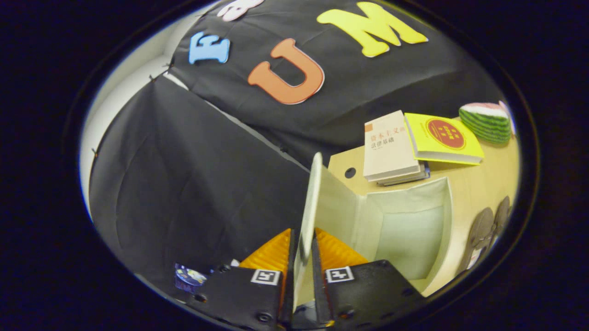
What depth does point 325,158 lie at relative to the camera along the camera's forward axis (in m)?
0.90

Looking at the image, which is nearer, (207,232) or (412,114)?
(412,114)

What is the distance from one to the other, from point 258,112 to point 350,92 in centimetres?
49.6

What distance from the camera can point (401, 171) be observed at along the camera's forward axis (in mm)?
335

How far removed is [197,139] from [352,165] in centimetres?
79.3

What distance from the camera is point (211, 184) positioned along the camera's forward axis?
62.3 cm

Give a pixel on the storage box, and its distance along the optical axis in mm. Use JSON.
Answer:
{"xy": [405, 220], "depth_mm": 317}

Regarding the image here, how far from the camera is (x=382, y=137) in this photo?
437mm

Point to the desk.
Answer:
(464, 179)

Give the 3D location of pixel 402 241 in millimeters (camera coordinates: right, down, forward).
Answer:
(293, 239, 284)

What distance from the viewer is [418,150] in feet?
0.89

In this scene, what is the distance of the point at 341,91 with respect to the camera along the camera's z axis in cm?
51.6

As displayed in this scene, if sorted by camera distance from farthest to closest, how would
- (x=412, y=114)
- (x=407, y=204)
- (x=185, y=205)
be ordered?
(x=185, y=205)
(x=412, y=114)
(x=407, y=204)

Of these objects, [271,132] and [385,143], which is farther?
[271,132]

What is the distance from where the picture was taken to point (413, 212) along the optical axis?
310 mm

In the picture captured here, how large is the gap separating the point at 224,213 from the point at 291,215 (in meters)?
0.41

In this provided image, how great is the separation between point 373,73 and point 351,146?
451 mm

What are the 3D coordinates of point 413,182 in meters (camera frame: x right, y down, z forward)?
(0.371, 0.054, 0.370)

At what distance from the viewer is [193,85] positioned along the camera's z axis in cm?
63.8
